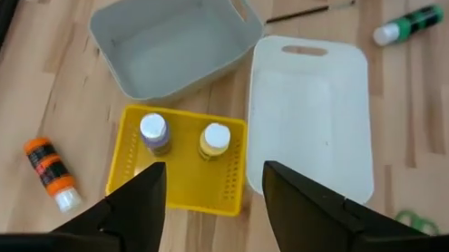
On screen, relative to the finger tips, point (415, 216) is lower.
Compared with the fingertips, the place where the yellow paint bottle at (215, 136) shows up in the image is higher.
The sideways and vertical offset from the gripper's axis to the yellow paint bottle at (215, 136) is 1.3 cm right and 6.1 cm down.
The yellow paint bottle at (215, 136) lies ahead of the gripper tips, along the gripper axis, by 18.9 cm.
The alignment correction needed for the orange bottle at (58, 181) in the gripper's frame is 17.6 cm left and 13.3 cm down.
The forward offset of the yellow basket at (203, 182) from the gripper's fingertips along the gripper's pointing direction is 24.6 cm.
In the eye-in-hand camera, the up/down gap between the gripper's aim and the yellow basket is 15.0 cm down.
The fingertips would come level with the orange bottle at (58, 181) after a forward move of 21.9 cm.
